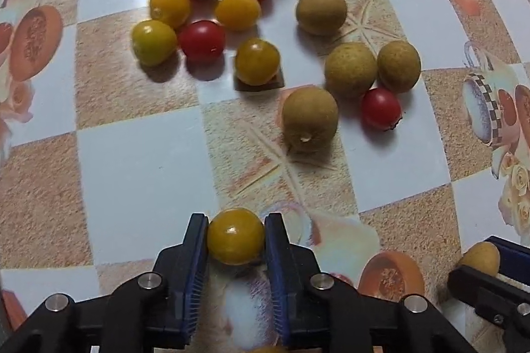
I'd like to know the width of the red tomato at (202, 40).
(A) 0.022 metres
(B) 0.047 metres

A

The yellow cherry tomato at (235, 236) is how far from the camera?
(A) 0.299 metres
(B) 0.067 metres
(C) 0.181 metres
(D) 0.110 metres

D

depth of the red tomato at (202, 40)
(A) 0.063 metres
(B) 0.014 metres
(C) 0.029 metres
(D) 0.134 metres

D

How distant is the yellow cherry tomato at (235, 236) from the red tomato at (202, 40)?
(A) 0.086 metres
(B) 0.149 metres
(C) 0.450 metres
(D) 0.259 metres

A

